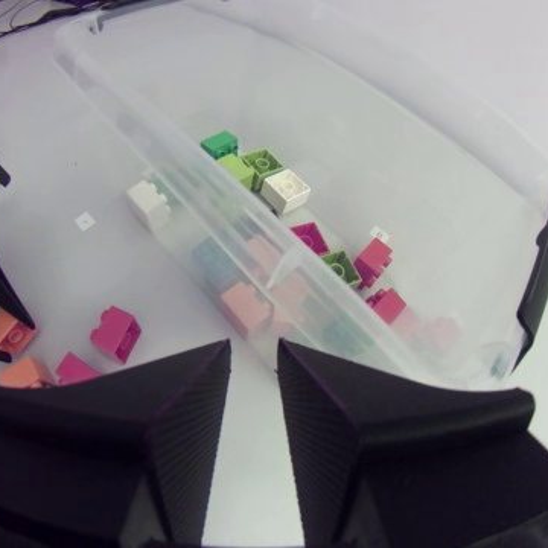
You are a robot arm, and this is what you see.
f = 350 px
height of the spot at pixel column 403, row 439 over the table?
20.9 cm.
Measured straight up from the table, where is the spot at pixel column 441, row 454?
20.6 cm.
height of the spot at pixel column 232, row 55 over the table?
10.8 cm.
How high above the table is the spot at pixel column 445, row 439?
20.9 cm.
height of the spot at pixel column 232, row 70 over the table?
9.2 cm.
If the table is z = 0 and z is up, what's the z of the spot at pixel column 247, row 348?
0.0 cm.
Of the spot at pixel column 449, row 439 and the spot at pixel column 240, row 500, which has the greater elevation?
The spot at pixel column 449, row 439.
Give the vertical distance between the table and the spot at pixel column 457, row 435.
21.0 cm.
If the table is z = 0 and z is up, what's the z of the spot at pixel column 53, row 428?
20.5 cm.
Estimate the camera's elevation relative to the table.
25.1 cm.
